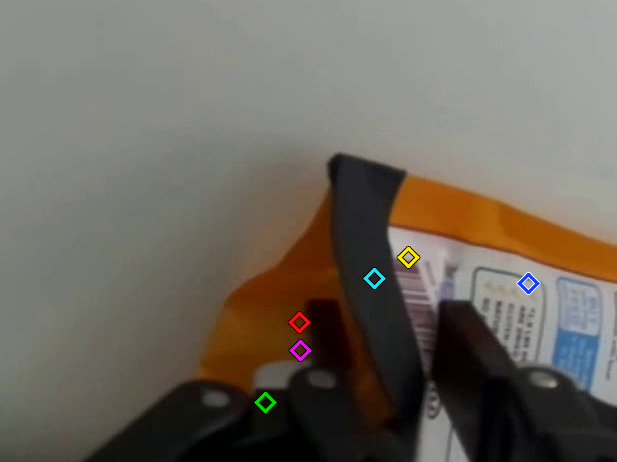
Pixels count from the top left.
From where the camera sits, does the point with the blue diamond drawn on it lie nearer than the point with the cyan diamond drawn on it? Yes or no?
No.
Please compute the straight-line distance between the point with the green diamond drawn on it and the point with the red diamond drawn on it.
4.3 cm.
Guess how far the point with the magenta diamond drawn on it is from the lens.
16.8 cm.
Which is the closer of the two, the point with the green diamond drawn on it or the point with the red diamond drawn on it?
The point with the green diamond drawn on it.
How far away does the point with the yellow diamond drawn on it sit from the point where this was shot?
17.3 cm.
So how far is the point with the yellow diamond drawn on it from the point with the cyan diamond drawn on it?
1.8 cm.
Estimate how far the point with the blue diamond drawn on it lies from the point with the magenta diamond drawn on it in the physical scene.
6.4 cm.
